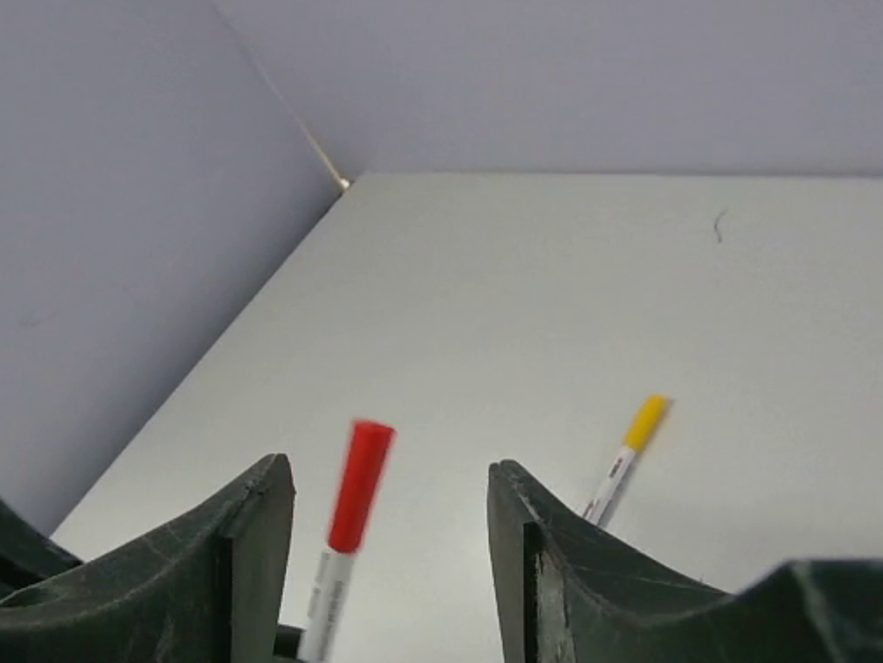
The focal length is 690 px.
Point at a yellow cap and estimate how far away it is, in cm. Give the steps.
Location: (643, 426)
Edge pixels: (631, 447), (659, 396)
Size in pixels = sqrt((659 - 631)^2 + (447 - 396)^2) = 58 px
Physical size ≈ 3.9 cm
Depth = focal length * physical size / size in pixels = 690 * 3.9 / 58 = 46.4 cm
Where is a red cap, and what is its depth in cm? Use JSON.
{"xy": [372, 437], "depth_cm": 19.4}
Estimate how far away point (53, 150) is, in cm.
67.3
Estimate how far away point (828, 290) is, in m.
0.446
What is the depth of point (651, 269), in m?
0.531
